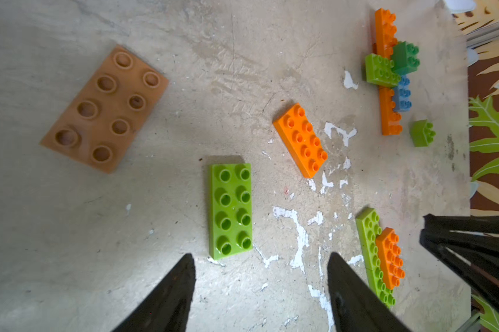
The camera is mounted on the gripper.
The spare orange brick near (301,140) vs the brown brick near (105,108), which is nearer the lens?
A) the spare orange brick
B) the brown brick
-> B
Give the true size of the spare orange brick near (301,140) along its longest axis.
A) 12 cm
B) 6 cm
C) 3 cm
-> B
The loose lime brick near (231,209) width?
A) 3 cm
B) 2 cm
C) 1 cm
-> A
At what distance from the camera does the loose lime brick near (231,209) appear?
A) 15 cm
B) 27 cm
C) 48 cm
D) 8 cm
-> A
